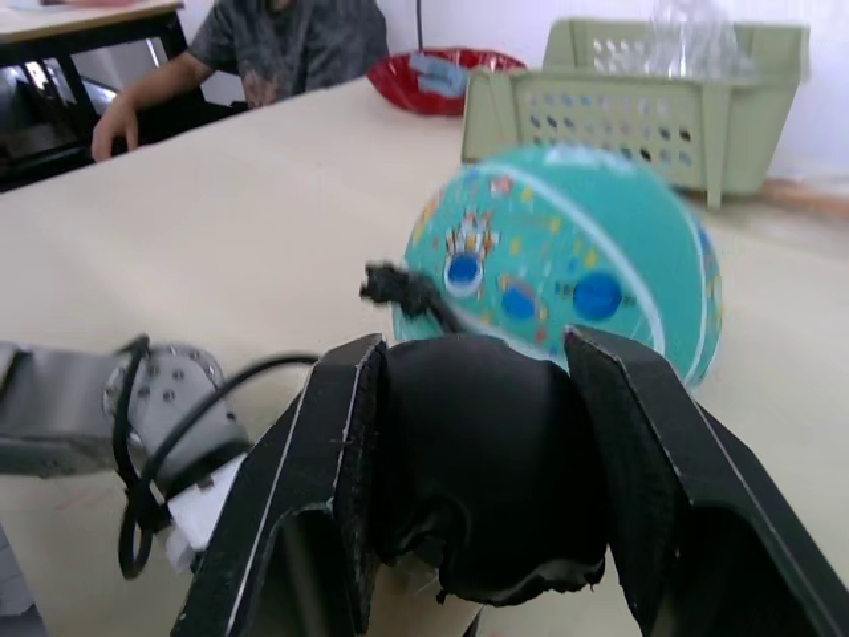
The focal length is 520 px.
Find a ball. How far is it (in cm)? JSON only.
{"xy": [540, 242], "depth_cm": 22.8}
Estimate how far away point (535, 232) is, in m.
0.230
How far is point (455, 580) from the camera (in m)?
0.070
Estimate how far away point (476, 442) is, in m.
0.075
